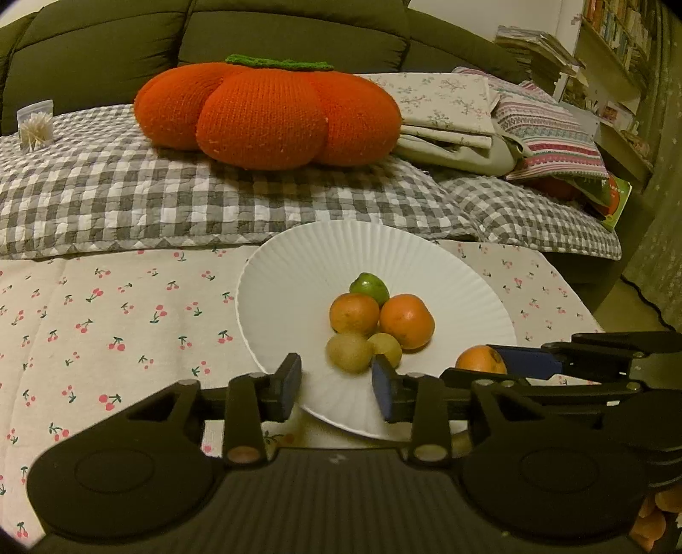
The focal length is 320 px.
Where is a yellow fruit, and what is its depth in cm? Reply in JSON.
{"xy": [384, 345], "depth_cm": 21.2}
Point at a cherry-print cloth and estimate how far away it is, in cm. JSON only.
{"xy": [98, 331], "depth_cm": 19.3}
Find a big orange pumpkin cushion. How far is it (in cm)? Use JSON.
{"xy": [249, 112], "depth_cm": 25.3}
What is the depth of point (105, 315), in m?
0.205
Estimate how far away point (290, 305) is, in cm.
23.0
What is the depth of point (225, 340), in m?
0.217
